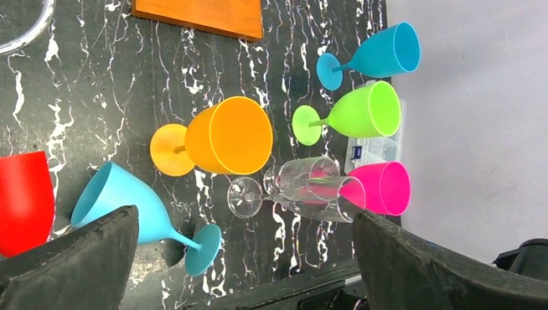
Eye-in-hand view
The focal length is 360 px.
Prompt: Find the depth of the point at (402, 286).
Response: 10.3 centimeters

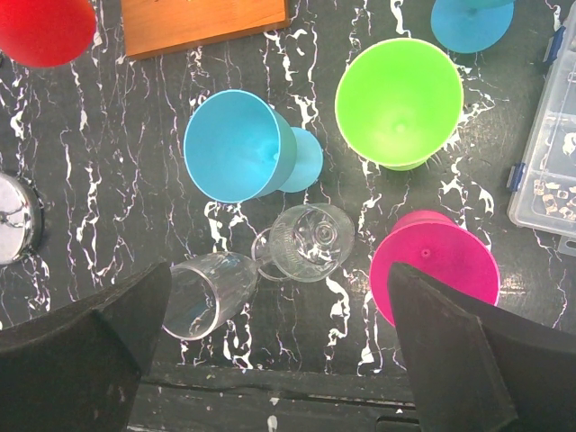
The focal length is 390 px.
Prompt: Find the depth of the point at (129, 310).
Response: 10.9 centimeters

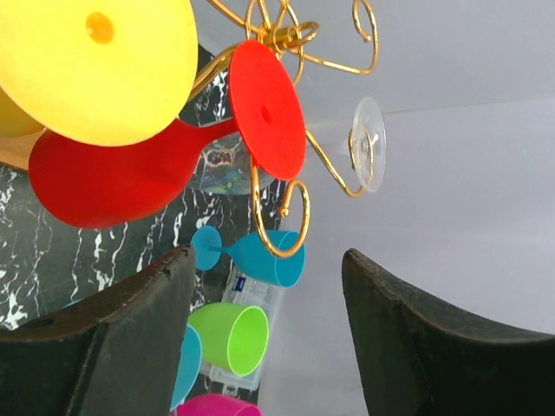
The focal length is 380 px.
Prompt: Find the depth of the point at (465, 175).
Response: 67.6 centimeters

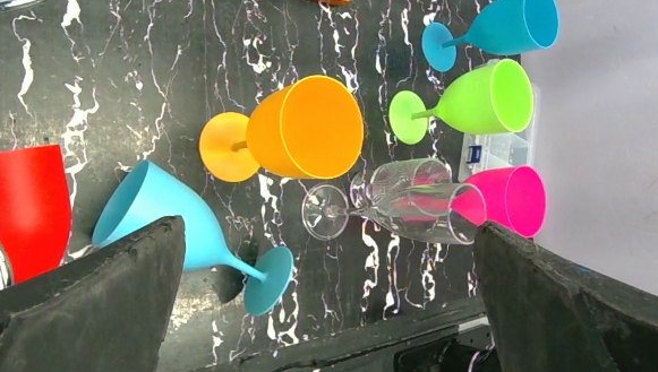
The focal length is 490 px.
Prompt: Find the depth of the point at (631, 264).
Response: 75.7 centimeters

